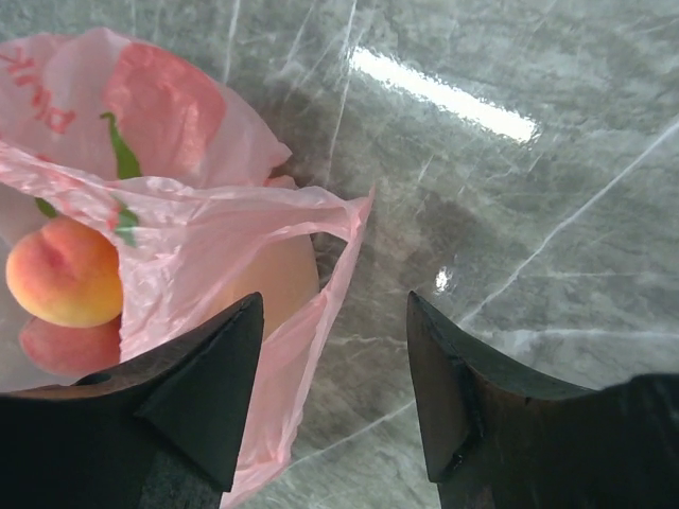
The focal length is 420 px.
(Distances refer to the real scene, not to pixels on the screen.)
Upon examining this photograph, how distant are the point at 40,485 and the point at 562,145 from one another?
218 mm

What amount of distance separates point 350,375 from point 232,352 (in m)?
0.19

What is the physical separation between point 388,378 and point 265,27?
0.25 m

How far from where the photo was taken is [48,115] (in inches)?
7.20

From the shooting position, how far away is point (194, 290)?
7.23 inches

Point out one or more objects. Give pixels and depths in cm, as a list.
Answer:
- peach (64, 270): 25.4 cm

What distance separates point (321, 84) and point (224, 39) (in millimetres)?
96

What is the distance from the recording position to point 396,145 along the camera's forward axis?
0.24 meters

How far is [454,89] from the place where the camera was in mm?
220

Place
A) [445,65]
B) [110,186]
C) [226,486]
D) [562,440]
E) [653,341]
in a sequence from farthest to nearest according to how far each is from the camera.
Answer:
[445,65], [653,341], [110,186], [226,486], [562,440]

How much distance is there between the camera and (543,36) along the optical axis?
0.19 meters

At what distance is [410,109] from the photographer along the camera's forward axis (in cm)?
23.6

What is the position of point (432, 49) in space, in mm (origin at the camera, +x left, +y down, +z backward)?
(-46, -109, -223)

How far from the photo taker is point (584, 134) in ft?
0.63

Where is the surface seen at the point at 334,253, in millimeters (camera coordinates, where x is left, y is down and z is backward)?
(9, 1, -282)

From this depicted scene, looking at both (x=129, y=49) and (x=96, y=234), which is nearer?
(x=129, y=49)

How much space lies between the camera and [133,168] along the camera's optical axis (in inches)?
7.40

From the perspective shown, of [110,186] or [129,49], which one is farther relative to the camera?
[129,49]
